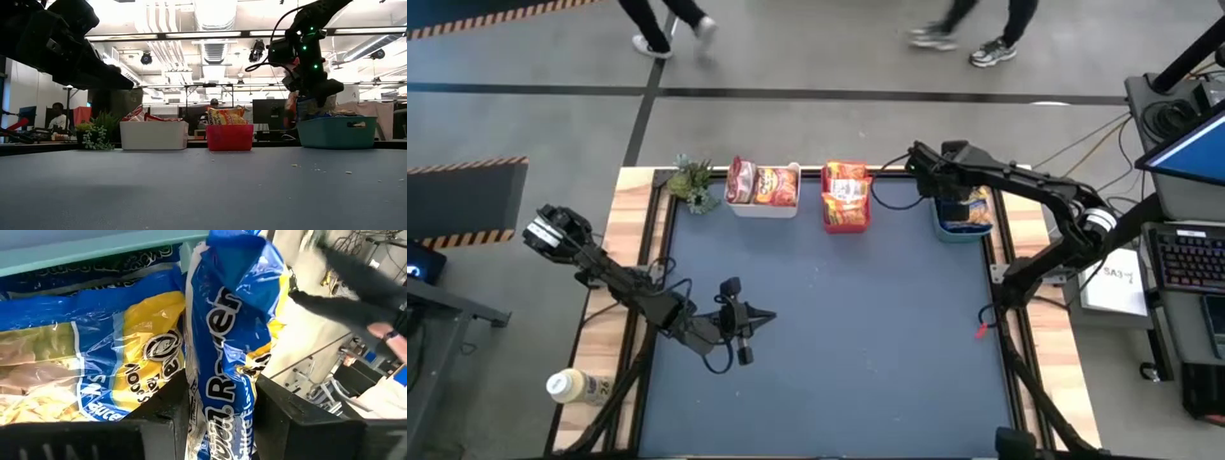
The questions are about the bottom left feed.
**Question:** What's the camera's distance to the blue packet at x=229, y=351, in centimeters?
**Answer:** 6.9 cm

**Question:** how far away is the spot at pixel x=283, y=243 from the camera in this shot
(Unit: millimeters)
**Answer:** 1511 mm

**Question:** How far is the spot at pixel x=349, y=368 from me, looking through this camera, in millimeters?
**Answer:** 4437 mm

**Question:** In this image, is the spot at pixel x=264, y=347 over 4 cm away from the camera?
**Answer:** yes

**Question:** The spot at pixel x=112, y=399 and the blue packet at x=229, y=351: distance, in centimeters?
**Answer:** 8.1 cm

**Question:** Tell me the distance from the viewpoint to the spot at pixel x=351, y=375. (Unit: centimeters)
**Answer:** 441.8 cm

